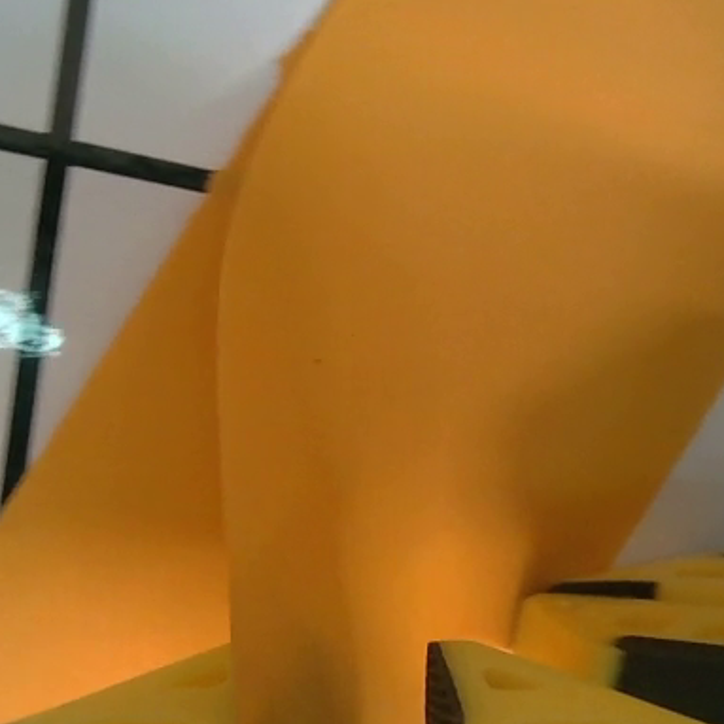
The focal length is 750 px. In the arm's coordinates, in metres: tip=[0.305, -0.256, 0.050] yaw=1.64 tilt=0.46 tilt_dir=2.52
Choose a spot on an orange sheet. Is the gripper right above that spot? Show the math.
Orange sheet: at (534, 188)
Going straight down, the gripper lands at: (306, 596)
Offset right in the image ≈ 0.044 m
Offset up in the image ≈ 0.067 m
Image right, in the arm's axes = (cos(yaw), sin(yaw)) = (cos(1.64), sin(1.64)) = (-0.069, 0.998)
Image up, in the arm's axes = (-sin(yaw), cos(yaw)) = (-0.998, -0.069)
Move = offset right × image right + offset up × image up = 0.044 × (-0.069, 0.998) + 0.067 × (-0.998, -0.069) = (-0.070, 0.039) m
New position = tip + move = (0.305, -0.256) + (-0.070, 0.039) = (0.235, -0.217) m
Distance to move = √((-0.070)² + 0.039²) = 0.080 m
Lined up (within 0.02 m)? 0.080 ≥ 0.02, so no
